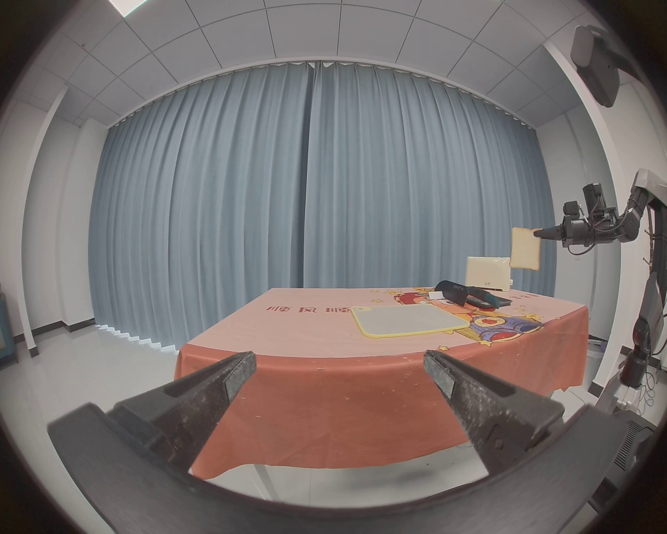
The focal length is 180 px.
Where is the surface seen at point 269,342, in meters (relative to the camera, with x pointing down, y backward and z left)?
(0.132, -0.293, 0.115)

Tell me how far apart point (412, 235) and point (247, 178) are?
132.9cm

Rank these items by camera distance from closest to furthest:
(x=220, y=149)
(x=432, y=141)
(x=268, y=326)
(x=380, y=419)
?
(x=380, y=419), (x=268, y=326), (x=220, y=149), (x=432, y=141)

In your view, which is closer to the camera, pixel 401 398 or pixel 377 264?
pixel 401 398

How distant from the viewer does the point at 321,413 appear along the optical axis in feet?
0.730

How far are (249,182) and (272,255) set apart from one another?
0.593m

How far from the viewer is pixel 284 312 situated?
46.8 cm

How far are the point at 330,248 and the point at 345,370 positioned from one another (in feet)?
3.621

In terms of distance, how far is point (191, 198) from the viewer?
3.943 feet

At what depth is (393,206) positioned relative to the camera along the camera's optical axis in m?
1.303

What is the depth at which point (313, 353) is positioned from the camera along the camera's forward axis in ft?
0.865

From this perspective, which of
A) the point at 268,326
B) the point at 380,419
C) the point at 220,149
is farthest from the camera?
the point at 220,149

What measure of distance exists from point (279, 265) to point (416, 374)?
3.843 feet

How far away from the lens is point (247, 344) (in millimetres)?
276

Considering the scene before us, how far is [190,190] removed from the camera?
1195 mm

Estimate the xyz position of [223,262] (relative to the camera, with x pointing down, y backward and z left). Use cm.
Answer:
(-3.7, -126.9, 85.9)

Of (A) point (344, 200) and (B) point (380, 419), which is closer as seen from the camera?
(B) point (380, 419)

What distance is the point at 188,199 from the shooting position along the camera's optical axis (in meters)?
1.200

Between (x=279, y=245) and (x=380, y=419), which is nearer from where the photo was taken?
(x=380, y=419)

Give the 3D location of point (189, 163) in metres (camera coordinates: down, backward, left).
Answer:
(-0.902, -1.171, 1.264)

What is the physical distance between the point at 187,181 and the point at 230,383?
1.822 m

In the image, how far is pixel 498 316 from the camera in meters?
0.365

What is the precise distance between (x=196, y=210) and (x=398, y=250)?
1641 mm
